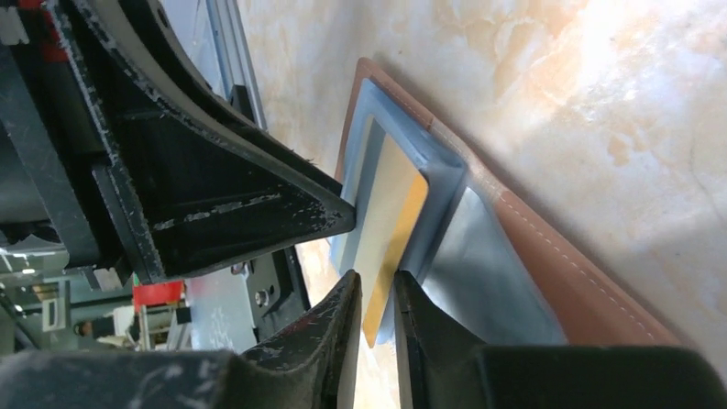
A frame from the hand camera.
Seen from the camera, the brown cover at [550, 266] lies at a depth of 11.3cm.
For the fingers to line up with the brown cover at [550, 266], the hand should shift 5.0cm right.
